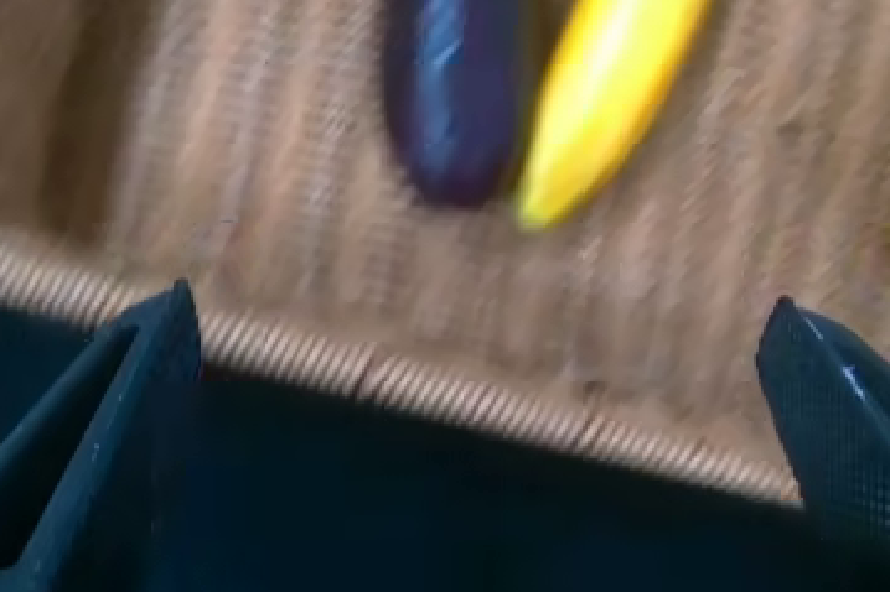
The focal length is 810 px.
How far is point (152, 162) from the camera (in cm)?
25.5
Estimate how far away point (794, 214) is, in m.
0.246
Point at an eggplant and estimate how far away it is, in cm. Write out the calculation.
Pixel: (459, 75)
Endpoints: (383, 55), (536, 55)
Size in pixels = 536 - 383 = 153 px
Physical size ≈ 4.2 cm
Depth = focal length * physical size / size in pixels = 810 * 4.2 / 153 = 22.2 cm
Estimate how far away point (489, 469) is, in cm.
26.0
